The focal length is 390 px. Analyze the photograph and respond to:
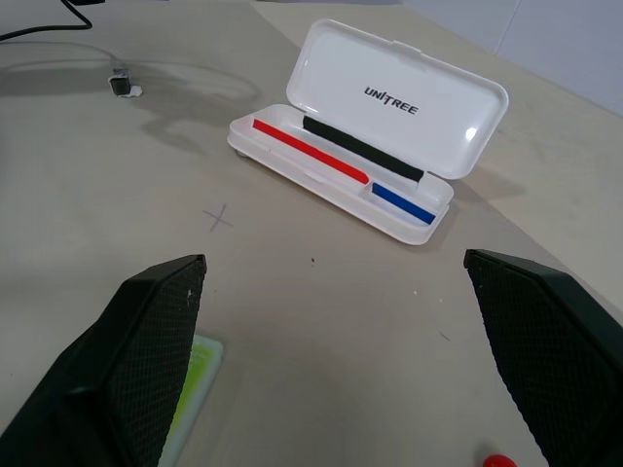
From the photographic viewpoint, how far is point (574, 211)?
1.192ft

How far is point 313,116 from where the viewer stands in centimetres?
37.7

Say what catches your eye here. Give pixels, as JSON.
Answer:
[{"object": "thin cable", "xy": [64, 27]}]

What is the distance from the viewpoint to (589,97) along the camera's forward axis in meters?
0.623

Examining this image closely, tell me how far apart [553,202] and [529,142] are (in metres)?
0.132

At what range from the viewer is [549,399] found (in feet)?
0.224

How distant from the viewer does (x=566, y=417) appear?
64mm

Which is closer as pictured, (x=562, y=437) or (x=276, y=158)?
(x=562, y=437)

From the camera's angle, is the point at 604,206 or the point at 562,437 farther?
the point at 604,206

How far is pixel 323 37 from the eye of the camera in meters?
0.363

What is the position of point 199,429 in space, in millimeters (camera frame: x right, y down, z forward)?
(-50, 92, 178)

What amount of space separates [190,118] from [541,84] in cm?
58.1

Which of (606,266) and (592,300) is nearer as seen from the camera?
(592,300)

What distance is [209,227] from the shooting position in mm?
276

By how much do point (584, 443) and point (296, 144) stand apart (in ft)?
1.039

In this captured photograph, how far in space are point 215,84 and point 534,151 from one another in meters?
0.384

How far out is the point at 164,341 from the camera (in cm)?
7.5

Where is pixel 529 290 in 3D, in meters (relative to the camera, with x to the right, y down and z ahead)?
(0.044, 0.011, 0.075)
